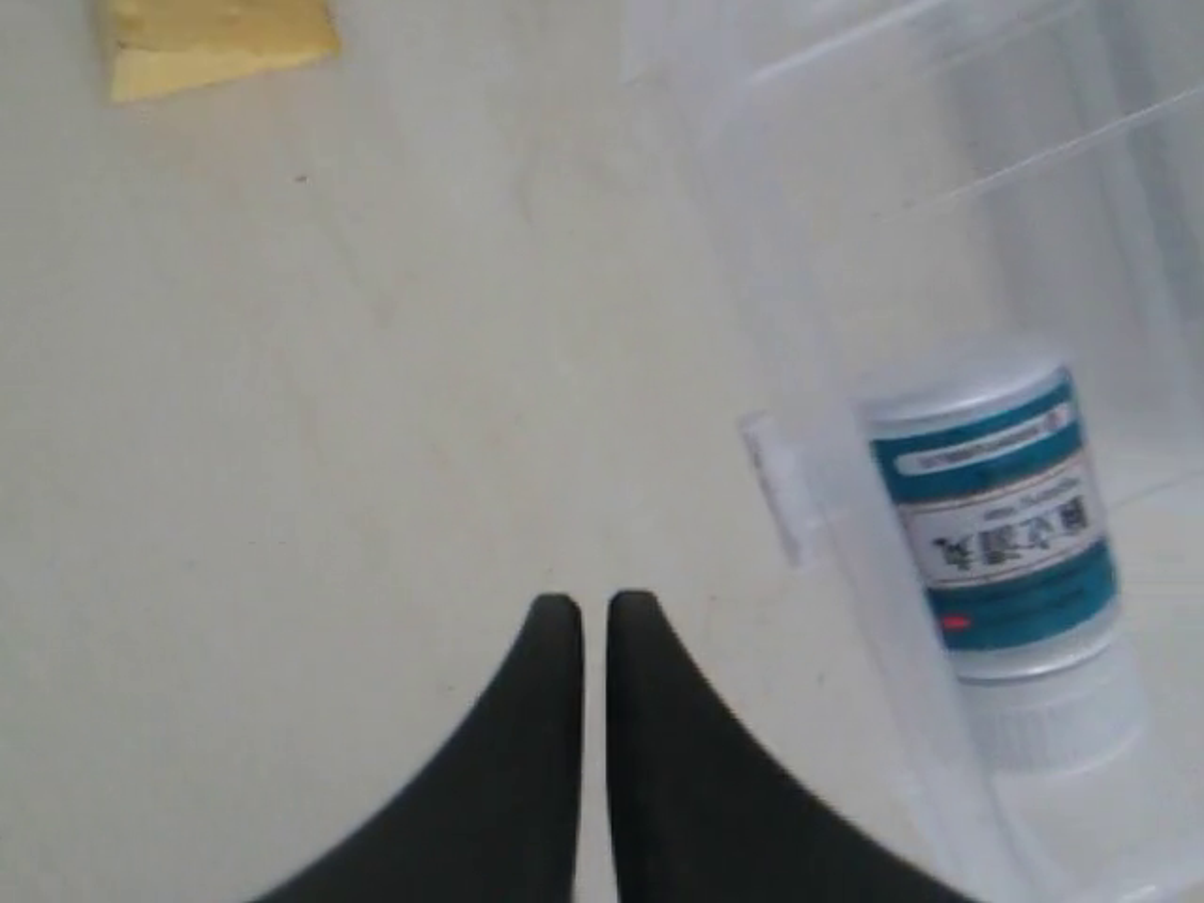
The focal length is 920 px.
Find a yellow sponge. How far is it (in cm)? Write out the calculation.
Position in the image: (170, 46)
Endpoints: (108, 50), (337, 50)
Apparent size = 337 - 108 = 229 px
Actual size ≈ 6.7 cm
Depth = focal length × actual size / apparent size = 920 × 6.7 / 229 = 26.9 cm
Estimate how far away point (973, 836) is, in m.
0.35
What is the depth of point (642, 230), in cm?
31.8
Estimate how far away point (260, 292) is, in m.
0.30
